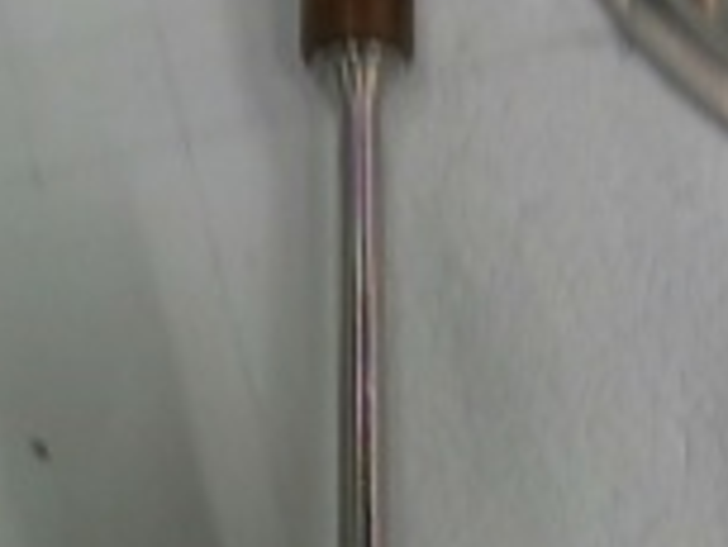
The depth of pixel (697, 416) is six inches.
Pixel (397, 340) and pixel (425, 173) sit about one inch from each other.
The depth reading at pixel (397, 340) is six inches.
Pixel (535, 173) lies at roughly six inches from the camera.
